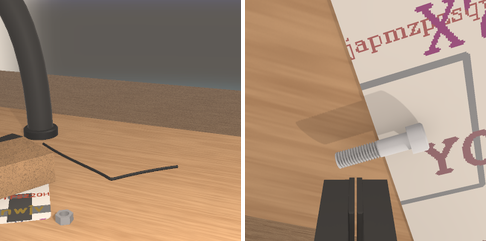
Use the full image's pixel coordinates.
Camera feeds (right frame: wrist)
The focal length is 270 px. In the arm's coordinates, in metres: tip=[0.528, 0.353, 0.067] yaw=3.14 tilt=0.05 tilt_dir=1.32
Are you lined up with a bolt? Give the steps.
Bolt: pixel (385, 147)
Going straight down, the gripper lands at: (356, 131)
Error right in the picture: about 0.016 m
Error up in the picture: about -0.002 m
Picture right, in the arm's axes = (cos(yaw), sin(yaw)) = (cos(3.14), sin(3.14)) = (-1.000, 0.002)
Picture up, in the arm's axes = (-sin(yaw), cos(yaw)) = (-0.002, -1.000)
Move = error right * picture right + error up * picture up = 0.016 * (-1.000, 0.002) + (-0.002) * (-0.002, -1.000) = (-0.016, 0.002) m
New position = tip + move = (0.528, 0.353) + (-0.016, 0.002) = (0.512, 0.355) m
Length of the move = sqrt((-0.016)^2 + 0.002^2) = 0.016 m
Lined up (within 0.02 m)? 0.016 < 0.02, so yes
